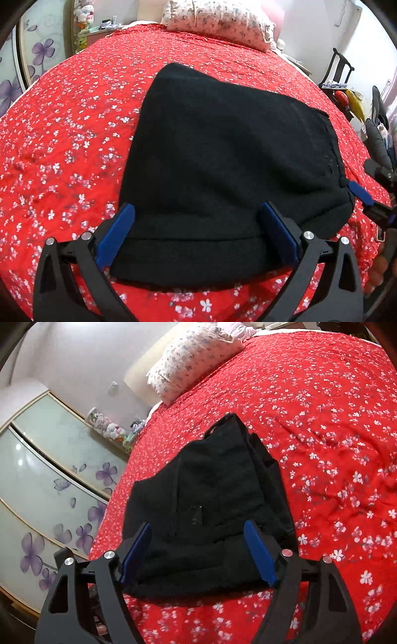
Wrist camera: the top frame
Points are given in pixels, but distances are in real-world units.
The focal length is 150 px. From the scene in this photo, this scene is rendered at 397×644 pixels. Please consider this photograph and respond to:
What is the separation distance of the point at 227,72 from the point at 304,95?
329 millimetres

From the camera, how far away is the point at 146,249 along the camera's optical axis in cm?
8.5

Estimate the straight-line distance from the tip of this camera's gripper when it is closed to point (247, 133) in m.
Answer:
0.077

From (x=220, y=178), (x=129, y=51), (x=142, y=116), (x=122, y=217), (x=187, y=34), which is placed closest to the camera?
(x=122, y=217)

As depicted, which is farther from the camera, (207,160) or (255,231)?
(207,160)

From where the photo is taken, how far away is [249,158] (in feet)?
0.414

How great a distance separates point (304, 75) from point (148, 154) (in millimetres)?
1218

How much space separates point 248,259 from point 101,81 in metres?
0.360

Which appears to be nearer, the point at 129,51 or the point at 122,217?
the point at 122,217

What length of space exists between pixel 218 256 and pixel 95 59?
54.4cm

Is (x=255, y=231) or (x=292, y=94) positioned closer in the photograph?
(x=255, y=231)

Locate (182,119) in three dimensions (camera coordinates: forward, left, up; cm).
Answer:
(13.2, 1.4, 3.8)

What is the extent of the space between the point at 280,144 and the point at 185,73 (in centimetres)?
15.1

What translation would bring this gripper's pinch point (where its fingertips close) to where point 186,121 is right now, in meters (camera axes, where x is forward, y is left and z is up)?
(0.000, 0.010, 0.070)

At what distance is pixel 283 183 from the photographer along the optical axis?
122 mm

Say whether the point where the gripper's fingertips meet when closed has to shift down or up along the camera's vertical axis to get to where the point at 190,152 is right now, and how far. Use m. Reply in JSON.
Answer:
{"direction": "up", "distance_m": 0.042}

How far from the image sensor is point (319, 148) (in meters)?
0.160

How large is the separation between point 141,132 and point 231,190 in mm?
93

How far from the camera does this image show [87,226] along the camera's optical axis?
9.5 centimetres

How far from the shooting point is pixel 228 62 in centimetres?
42.6

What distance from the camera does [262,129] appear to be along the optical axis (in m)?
0.140

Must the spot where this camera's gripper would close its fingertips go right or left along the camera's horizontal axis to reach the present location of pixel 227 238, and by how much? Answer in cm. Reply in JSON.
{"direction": "right", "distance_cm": 2.0}

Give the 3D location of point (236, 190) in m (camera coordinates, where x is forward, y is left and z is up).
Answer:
(0.114, -0.030, -0.022)

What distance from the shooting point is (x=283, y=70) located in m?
0.589

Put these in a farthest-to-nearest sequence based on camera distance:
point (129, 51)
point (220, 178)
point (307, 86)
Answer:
point (307, 86), point (129, 51), point (220, 178)

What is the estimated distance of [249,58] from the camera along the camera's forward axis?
0.539 meters

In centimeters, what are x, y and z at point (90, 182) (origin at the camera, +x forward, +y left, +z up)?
(12.1, 10.4, -2.0)
